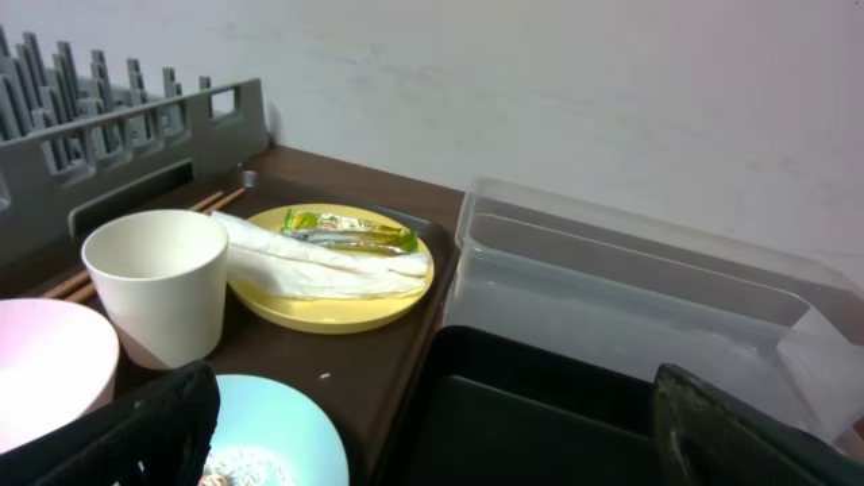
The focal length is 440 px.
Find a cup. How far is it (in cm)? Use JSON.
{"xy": [154, 255], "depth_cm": 28.6}
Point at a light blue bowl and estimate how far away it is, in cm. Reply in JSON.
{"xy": [274, 420], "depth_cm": 23.8}
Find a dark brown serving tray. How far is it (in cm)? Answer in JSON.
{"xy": [367, 359], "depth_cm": 31.8}
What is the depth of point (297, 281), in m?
0.36
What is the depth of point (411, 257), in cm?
40.0
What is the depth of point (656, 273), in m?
0.40
